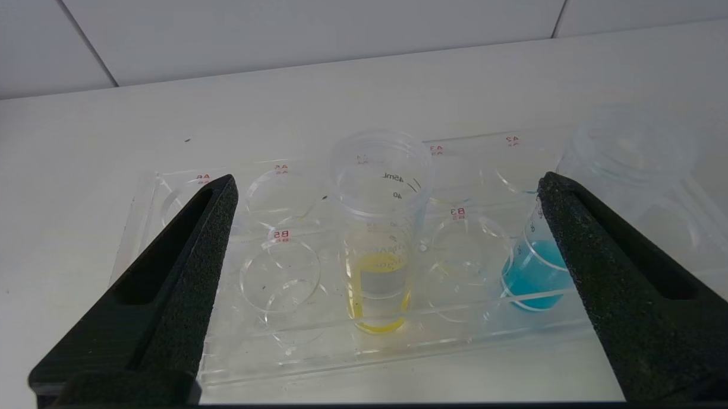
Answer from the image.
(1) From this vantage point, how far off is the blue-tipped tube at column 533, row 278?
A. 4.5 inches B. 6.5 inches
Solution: B
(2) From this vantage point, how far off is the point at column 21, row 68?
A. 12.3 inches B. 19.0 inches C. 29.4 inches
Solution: A
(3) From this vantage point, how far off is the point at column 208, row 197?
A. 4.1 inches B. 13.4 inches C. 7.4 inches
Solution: A
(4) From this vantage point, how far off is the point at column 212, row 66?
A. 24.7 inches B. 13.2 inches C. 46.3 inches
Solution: B
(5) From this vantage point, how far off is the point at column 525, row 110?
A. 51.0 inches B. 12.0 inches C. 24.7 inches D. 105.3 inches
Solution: B
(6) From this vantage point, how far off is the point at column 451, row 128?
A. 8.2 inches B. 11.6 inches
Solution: B
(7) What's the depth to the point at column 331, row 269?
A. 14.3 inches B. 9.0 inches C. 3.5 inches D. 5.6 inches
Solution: B
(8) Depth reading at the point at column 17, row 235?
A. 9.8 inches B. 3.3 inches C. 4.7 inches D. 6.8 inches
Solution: A
